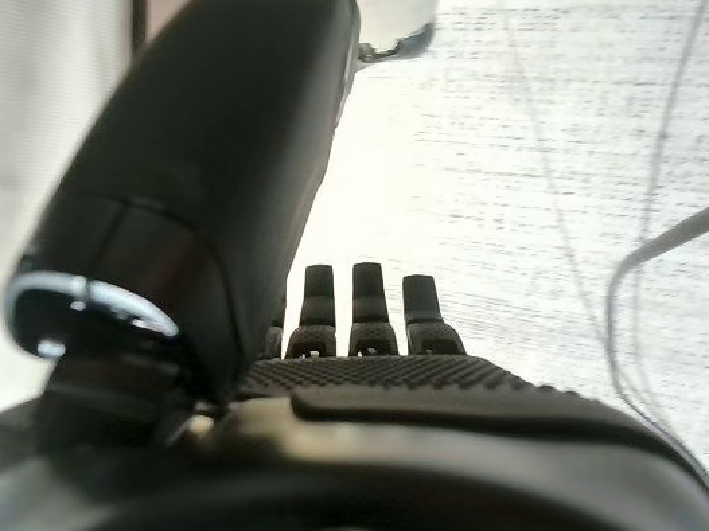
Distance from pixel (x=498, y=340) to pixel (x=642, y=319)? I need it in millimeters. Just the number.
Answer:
209
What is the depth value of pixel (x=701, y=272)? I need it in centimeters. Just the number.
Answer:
62.7
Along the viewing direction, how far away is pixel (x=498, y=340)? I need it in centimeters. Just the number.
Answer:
76.2
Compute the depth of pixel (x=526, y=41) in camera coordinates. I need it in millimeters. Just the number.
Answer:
576
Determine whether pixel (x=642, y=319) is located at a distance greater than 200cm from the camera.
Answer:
Nope.
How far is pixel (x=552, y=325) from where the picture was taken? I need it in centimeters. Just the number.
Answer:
72.5
